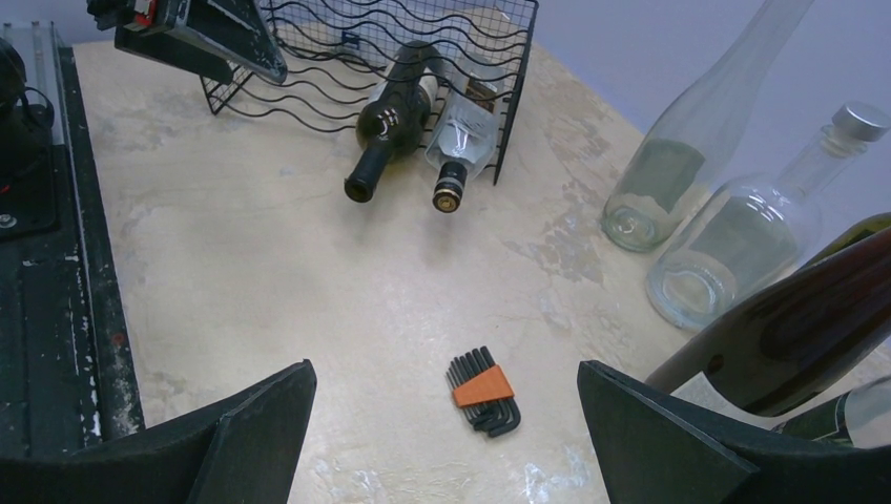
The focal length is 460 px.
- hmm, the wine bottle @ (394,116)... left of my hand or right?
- left
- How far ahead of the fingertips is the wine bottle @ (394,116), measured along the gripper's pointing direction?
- 15.5 in
